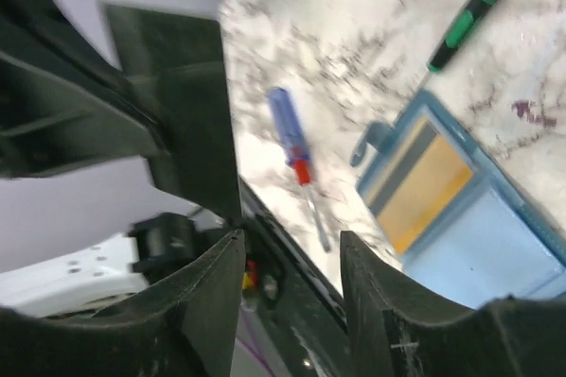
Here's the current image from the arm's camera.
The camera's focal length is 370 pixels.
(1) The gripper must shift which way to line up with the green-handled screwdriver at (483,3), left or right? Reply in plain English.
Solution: The green-handled screwdriver at (483,3) is positioned to the gripper's right.
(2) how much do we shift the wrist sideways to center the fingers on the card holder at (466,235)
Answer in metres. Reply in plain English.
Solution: Taken left-right from the claw, the card holder at (466,235) is located 0.102 m to the right.
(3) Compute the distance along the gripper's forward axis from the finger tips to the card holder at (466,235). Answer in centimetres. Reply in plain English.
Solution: In the gripper's forward direction, the gap from the tips to the card holder at (466,235) measures 4.0 cm.
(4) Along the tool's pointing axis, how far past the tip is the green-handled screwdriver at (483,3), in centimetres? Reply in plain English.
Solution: The forward offset of the green-handled screwdriver at (483,3) from the gripper's fingertips along the gripper's pointing direction is 12.8 cm.
